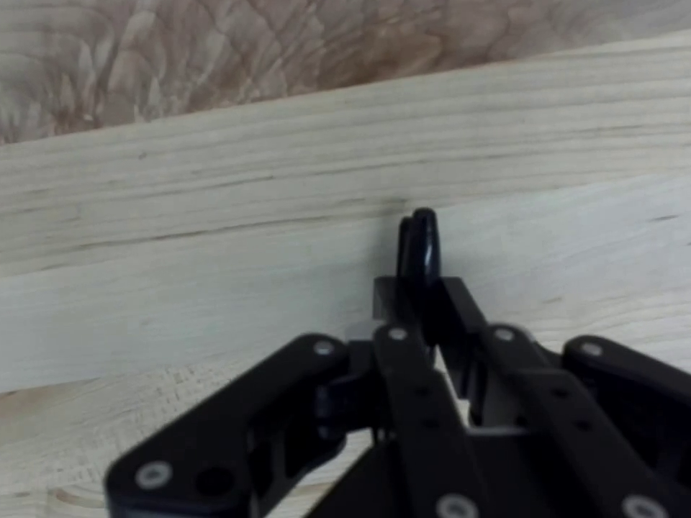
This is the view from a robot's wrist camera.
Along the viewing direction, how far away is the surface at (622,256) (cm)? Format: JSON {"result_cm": 18.6}
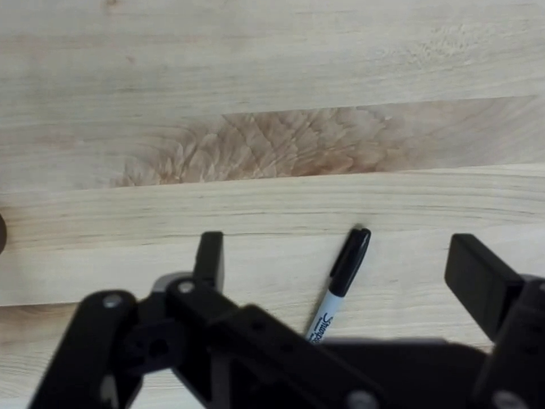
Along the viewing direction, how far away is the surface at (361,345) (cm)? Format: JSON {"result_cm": 9.5}
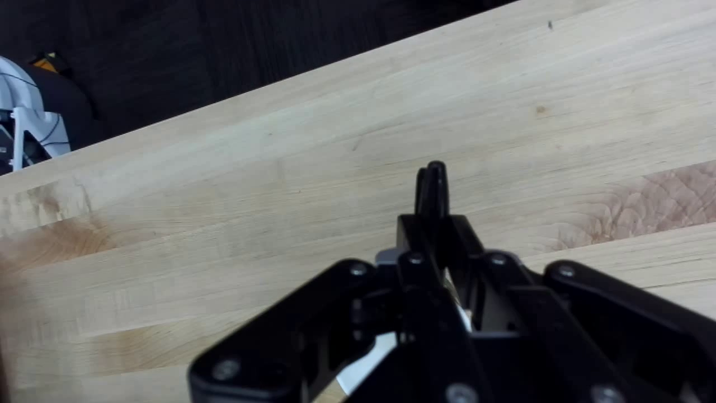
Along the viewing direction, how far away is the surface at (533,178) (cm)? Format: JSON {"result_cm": 31.8}
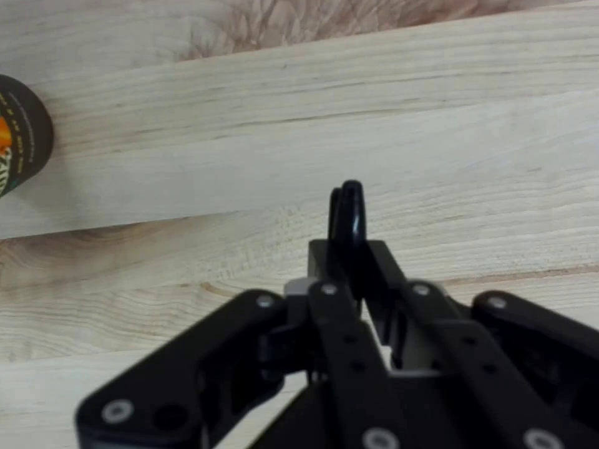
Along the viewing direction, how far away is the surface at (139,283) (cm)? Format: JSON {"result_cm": 27.8}
